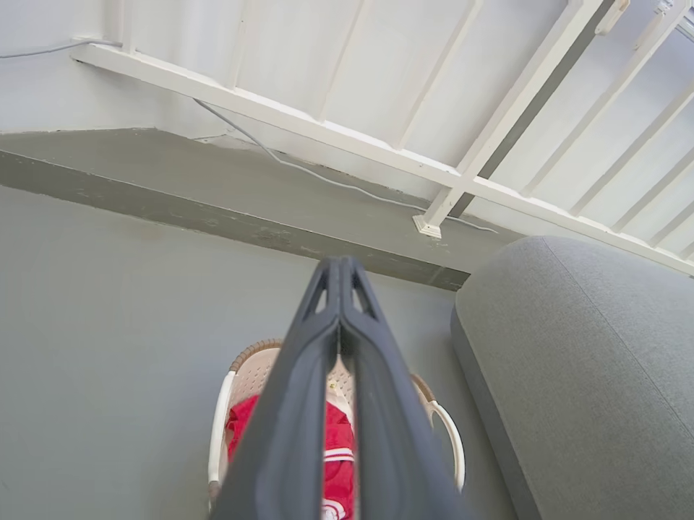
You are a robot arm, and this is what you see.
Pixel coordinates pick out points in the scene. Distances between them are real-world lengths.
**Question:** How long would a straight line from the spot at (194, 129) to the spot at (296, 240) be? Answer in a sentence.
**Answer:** A straight line from the spot at (194, 129) to the spot at (296, 240) would be 39.9 cm long.

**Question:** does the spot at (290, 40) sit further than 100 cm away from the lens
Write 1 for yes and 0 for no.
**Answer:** 0

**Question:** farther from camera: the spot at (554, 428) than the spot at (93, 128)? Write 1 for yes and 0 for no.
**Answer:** 0

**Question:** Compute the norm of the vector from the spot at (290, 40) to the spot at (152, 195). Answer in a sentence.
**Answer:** Going straight from the spot at (290, 40) to the spot at (152, 195) covers 44.4 cm.

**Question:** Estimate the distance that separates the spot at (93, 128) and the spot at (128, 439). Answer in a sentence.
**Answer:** The straight-line distance between the spot at (93, 128) and the spot at (128, 439) is 63.9 cm.

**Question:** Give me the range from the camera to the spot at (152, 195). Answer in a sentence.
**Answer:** From the lens, the spot at (152, 195) is about 65.6 cm away.

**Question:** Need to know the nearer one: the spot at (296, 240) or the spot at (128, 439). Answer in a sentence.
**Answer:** Between the spot at (296, 240) and the spot at (128, 439), the one more in the foreground is the spot at (128, 439).

